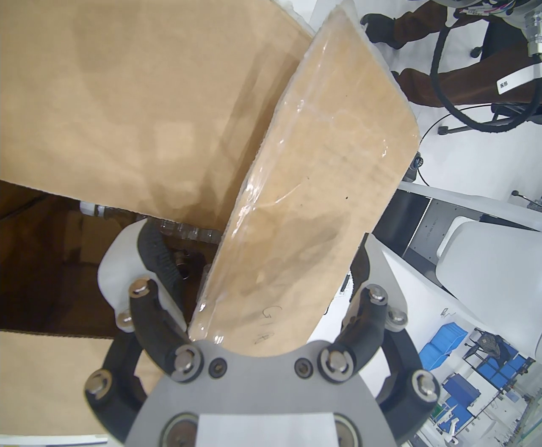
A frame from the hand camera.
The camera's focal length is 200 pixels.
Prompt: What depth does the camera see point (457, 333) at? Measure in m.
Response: 2.514 meters

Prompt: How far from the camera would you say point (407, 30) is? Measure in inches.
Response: 28.9 inches

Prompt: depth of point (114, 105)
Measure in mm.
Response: 81 millimeters

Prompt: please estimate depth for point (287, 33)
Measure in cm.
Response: 9.1 centimeters

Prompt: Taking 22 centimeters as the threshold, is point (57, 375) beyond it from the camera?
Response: no

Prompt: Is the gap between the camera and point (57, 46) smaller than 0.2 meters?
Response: yes

